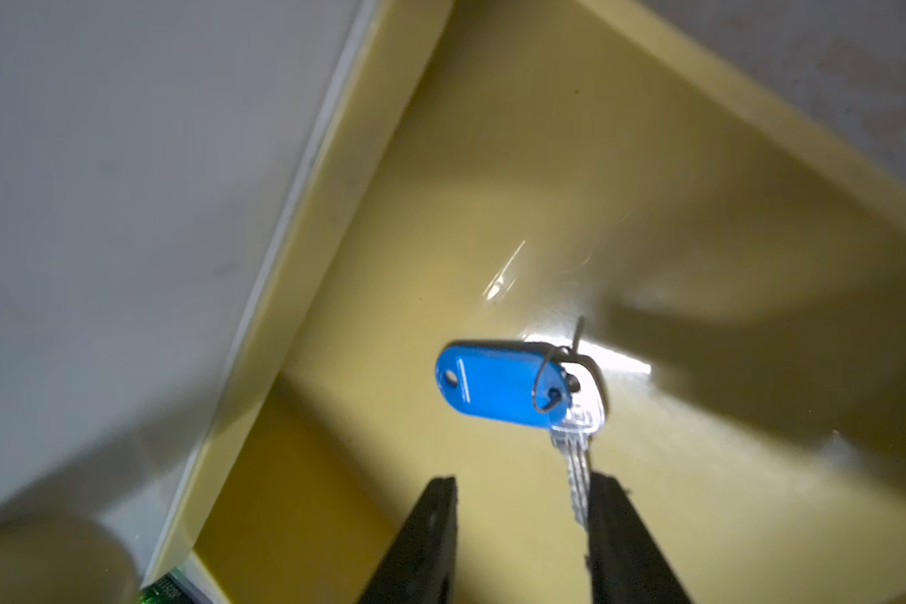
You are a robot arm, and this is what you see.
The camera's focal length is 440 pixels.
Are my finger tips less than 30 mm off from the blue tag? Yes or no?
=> no
